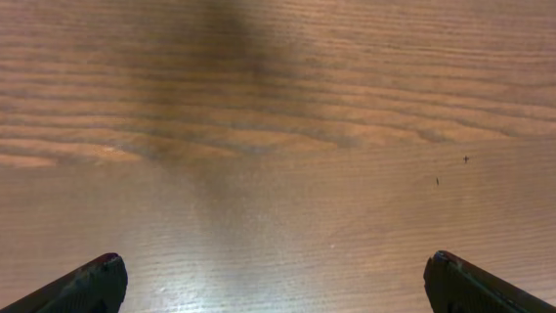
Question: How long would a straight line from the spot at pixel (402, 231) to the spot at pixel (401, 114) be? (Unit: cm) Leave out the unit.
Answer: 10.6

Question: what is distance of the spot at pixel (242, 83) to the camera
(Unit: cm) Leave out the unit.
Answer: 26.7

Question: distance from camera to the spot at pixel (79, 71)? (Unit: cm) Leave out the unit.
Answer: 24.3

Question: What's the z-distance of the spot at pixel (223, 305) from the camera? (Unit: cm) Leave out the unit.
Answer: 24.7

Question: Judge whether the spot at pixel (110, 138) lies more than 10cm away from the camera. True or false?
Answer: True.

